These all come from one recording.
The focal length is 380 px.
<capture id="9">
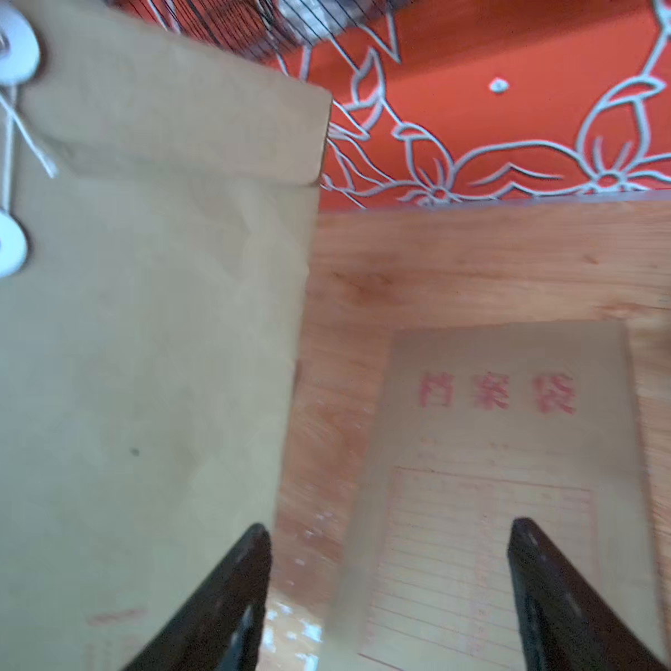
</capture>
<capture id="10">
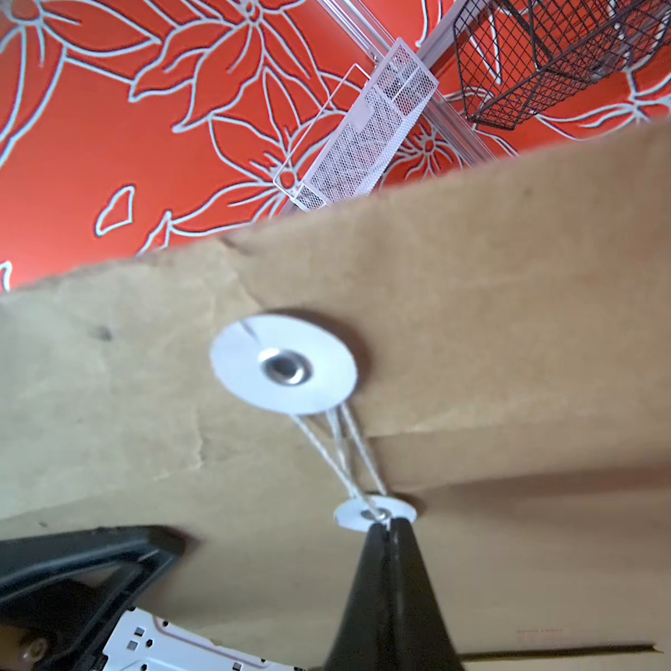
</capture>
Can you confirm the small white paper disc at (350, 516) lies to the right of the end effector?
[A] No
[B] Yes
A
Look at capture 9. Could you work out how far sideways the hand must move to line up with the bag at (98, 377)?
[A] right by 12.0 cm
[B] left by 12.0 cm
B
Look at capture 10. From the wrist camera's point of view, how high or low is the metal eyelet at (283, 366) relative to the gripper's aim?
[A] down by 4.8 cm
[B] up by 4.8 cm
B
